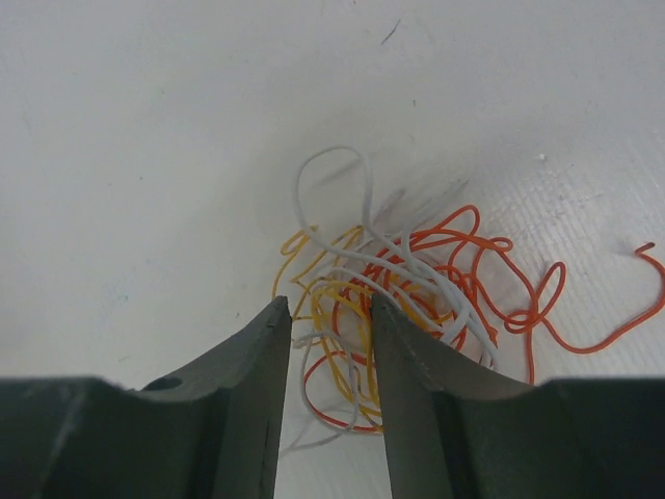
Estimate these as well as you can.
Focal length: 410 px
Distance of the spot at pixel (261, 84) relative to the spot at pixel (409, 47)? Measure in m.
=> around 0.078 m
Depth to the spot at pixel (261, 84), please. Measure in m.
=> around 0.213 m
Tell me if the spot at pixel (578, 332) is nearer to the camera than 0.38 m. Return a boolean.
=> true
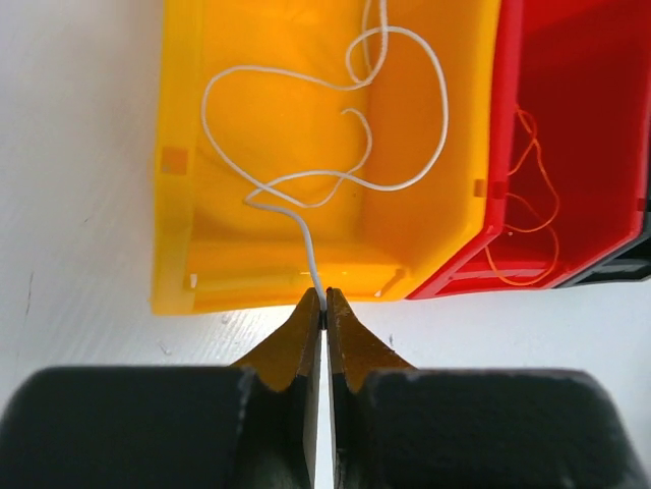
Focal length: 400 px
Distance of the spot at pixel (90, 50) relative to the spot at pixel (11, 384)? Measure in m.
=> around 0.137 m
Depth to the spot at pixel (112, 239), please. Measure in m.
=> around 0.168 m
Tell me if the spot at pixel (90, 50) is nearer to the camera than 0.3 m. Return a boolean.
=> true
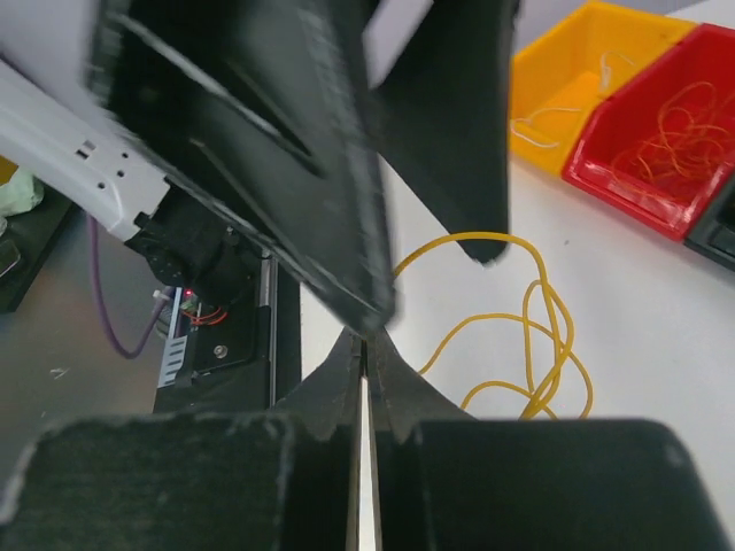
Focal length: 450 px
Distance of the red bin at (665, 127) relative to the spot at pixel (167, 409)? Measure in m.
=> around 0.539 m
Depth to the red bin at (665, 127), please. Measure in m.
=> around 0.392 m
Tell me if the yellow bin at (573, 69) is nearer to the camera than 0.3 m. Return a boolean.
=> false
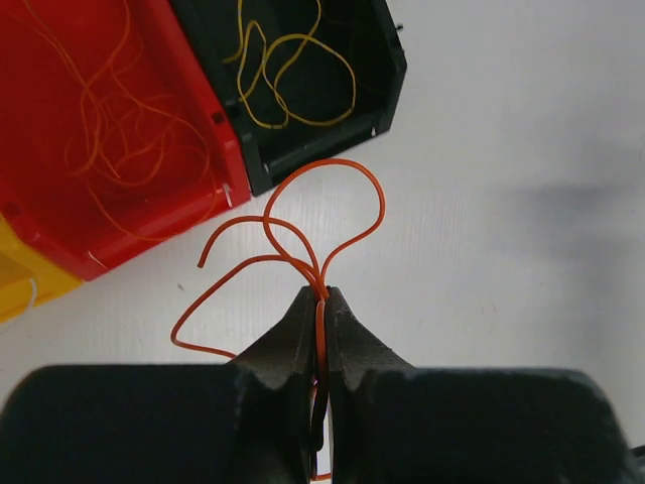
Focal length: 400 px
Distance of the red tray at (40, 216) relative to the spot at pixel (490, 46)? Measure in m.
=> around 0.386 m
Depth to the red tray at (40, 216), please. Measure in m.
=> around 0.205 m
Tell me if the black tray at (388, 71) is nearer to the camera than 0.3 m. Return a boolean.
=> true
